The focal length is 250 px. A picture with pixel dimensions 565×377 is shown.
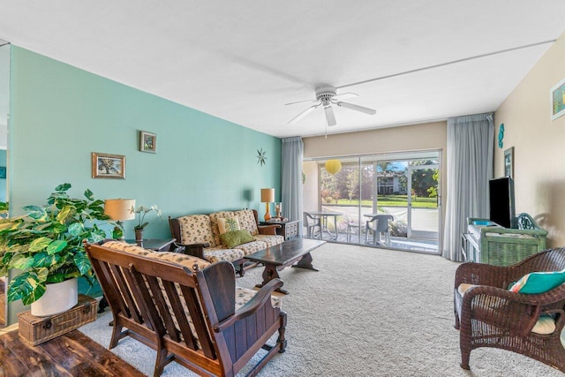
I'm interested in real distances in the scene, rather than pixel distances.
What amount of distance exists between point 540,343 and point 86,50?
4.31 meters

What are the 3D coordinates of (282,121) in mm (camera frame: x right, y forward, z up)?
(8, 4781, 1286)

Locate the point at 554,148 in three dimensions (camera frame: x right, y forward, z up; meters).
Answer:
(2.45, 2.24, 0.36)

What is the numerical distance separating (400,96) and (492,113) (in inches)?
81.6

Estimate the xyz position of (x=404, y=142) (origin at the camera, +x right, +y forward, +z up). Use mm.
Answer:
(2505, 5109, 940)

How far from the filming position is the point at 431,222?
558cm

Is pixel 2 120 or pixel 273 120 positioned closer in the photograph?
pixel 2 120

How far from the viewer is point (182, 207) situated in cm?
386

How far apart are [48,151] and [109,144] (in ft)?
1.87

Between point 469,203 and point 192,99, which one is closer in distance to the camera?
point 192,99

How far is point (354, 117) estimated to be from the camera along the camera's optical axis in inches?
178

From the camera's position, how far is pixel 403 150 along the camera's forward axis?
5.10 metres

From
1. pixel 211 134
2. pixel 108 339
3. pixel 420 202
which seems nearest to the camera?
pixel 108 339

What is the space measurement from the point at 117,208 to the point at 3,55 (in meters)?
1.67

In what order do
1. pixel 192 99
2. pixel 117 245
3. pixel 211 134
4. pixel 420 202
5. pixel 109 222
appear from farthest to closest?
1. pixel 420 202
2. pixel 211 134
3. pixel 192 99
4. pixel 109 222
5. pixel 117 245

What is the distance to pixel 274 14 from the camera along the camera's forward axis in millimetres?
1834

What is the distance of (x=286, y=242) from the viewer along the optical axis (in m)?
3.96

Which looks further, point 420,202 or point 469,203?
point 420,202

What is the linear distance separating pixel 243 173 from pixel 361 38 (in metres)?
3.47

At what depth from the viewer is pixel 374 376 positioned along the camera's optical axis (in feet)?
5.68

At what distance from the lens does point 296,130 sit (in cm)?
552

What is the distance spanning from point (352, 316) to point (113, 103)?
362 centimetres

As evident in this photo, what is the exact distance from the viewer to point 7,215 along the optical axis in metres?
2.30
